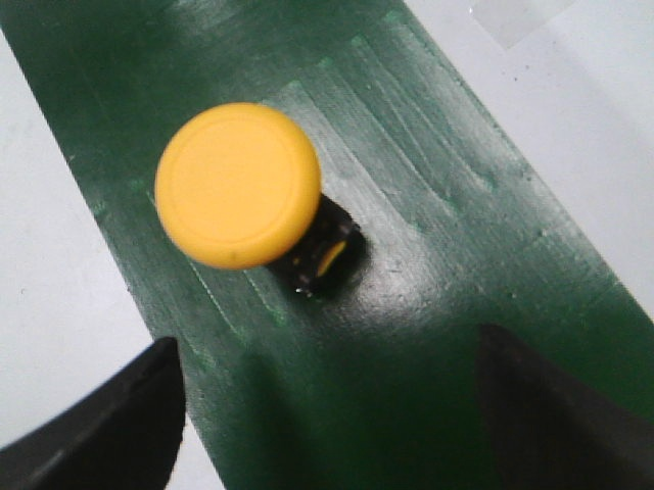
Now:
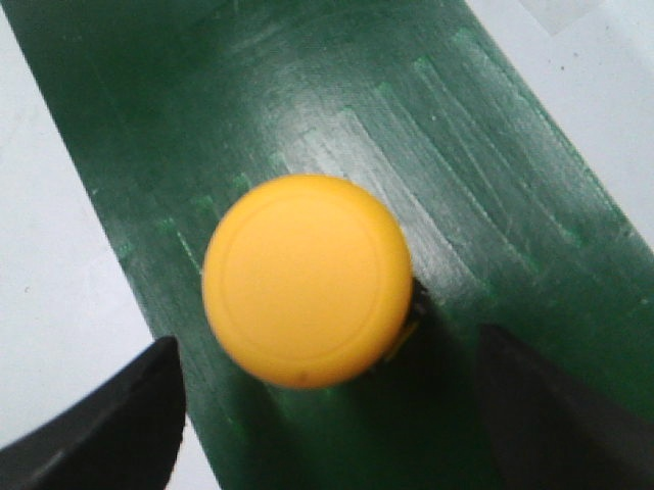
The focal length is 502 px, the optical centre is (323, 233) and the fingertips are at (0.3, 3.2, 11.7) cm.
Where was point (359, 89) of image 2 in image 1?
[304, 63]
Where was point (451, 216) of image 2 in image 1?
[384, 170]
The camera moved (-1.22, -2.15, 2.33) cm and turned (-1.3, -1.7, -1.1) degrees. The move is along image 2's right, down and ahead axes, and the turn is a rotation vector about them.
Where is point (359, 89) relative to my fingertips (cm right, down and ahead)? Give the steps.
Match in image 1: (304, 63)
Lens distortion: small
Corrected for the turn = (304, 63) rotated by (1.3, 1.7, 1.1) degrees = (322, 50)
Shift in y = 50 - 89 = -39 px
Pixels from centre = 50 - 233 = -183 px
Depth = (focal length * move down - pixels from centre * move ahead) / shift = (502 * (-2.15) - (-183) * 2.33) / (-39) = (-1079.3 - (-426.39)) / (-39) = -652.91 / (-39) = 16.7 cm
Right of the camera = (x - centre x) * depth / focal length = (359 - 323) * 16.7 / 502 = 1.2 cm
Down from the camera = (y - centre y) * depth / focal length = (89 - 233) * 16.7 / 502 = -4.8 cm
Offset = (right, down, depth) - fingertips = (1.2, -4.8, 16.7) - (0.3, 3.2, 11.7) = (0.9, -8.0, 5.0) cm
If I closed now, would that point be between the fingertips? no
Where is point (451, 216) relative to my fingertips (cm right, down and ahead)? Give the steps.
Match in image 1: (384, 170)
Lens distortion: small
Corrected for the turn = (384, 170) rotated by (1.3, 1.7, 1.1) degrees = (401, 159)
Shift in y = 159 - 216 = -57 px
Pixels from centre = 159 - 233 = -74 px
Depth = (focal length * move down - pixels from centre * move ahead) / shift = (502 * (-2.15) - (-74) * 2.33) / (-57) = (-1079.3 - (-172.42)) / (-57) = -906.88 / (-57) = 15.9 cm
Right of the camera = (x - centre x) * depth / focal length = (451 - 323) * 15.9 / 502 = 4.1 cm
Down from the camera = (y - centre y) * depth / focal length = (216 - 233) * 15.9 / 502 = -0.5 cm
Offset = (right, down, depth) - fingertips = (4.1, -0.5, 15.9) - (0.3, 3.2, 11.7) = (3.8, -3.7, 4.2) cm
If I closed now, would that point be between the fingertips? no
